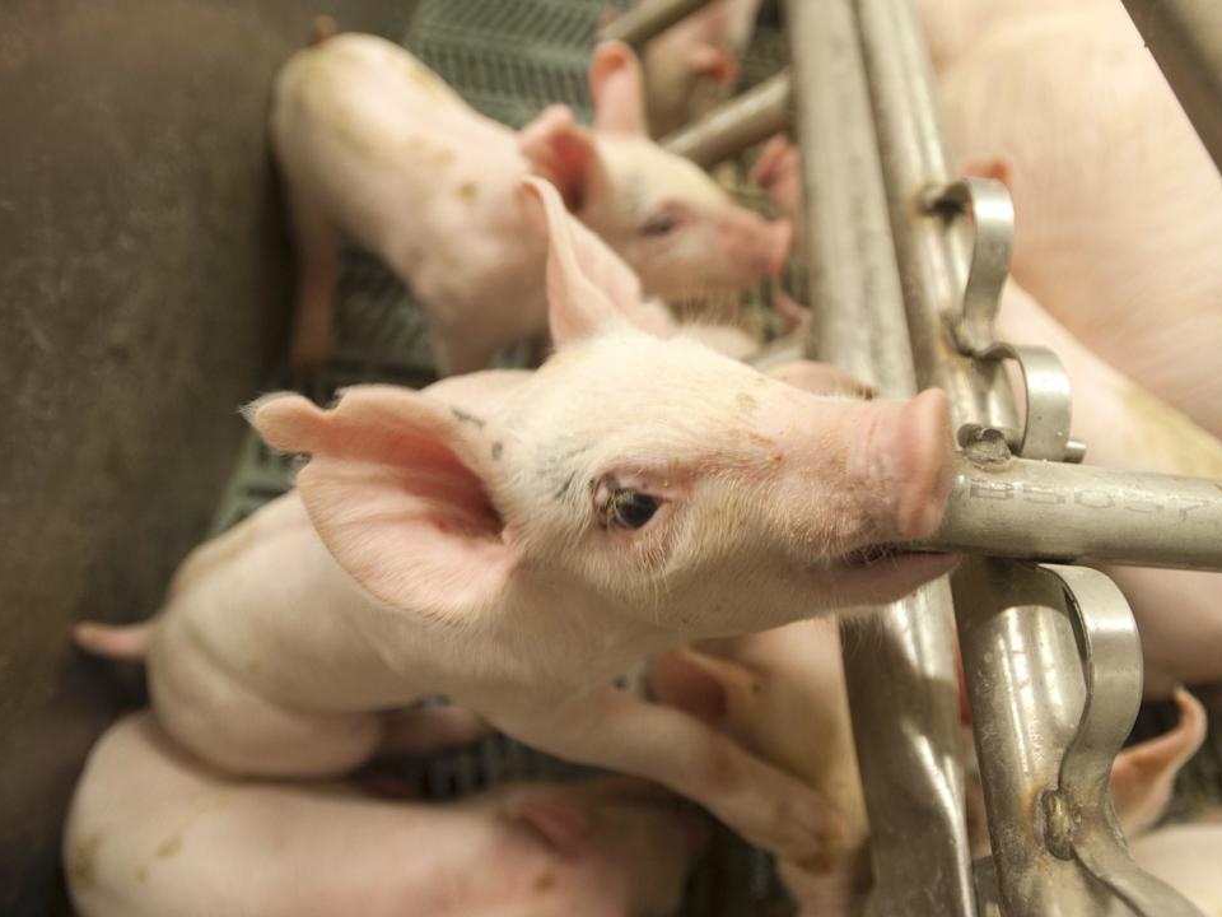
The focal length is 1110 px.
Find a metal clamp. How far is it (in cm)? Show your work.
Location: (1082, 753)
Endpoints: (1082, 567), (1085, 876)
Span in pixels = sqrt((1085 - 1082)^2 + (876 - 567)^2) = 309 px
Physical span: about 9.1 cm
Distance from the camera = focal length * physical span / span in pixels = 1110 * 9.1 / 309 = 32.7 cm
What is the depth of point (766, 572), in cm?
38.5
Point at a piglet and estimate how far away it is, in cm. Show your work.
Location: (542, 550)
Endpoints: (87, 642), (947, 465)
Span in pixels = sqrt((947 - 87)^2 + (642 - 465)^2) = 878 px
Physical span: about 32.4 cm
Distance from the camera = focal length * physical span / span in pixels = 1110 * 32.4 / 878 = 41.0 cm
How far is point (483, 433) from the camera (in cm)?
41.3
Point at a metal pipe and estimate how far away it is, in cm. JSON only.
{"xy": [1175, 524], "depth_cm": 34.7}
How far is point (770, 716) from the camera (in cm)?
54.0
